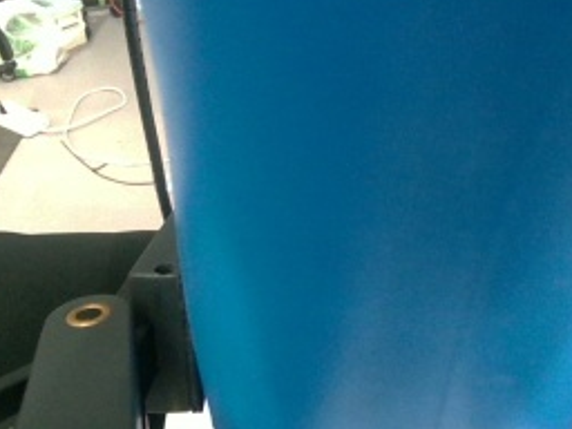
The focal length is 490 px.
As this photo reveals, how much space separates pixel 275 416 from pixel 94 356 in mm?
26

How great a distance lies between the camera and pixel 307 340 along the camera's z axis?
0.055m

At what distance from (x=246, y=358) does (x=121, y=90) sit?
2610mm

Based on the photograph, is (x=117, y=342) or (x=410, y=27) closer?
(x=410, y=27)

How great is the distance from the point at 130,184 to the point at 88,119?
0.623 meters

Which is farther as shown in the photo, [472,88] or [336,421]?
[336,421]

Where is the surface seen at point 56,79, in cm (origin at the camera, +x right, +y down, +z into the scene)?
(-123.7, -73.4, 263.7)

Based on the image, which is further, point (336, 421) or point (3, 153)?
point (3, 153)

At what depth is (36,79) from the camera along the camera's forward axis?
2660 millimetres

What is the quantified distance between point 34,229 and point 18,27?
69.10 inches

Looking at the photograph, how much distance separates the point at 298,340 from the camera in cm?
5.6

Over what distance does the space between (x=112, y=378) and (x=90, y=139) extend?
2.233 metres

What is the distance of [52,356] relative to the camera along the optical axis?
0.220ft

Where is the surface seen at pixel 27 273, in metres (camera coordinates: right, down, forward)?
(-0.193, 0.044, 0.371)

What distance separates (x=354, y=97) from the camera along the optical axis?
0.040 metres

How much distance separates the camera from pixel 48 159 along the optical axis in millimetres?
2016

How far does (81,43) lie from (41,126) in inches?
41.49

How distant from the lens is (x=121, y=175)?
188.5 cm

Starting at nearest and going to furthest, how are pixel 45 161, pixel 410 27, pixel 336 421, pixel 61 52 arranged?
pixel 410 27 → pixel 336 421 → pixel 45 161 → pixel 61 52

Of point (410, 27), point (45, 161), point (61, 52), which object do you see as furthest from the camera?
point (61, 52)

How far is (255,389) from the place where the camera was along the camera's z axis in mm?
63

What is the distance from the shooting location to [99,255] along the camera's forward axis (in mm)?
380

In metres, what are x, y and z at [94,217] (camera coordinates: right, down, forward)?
(-0.660, 0.010, 1.705)
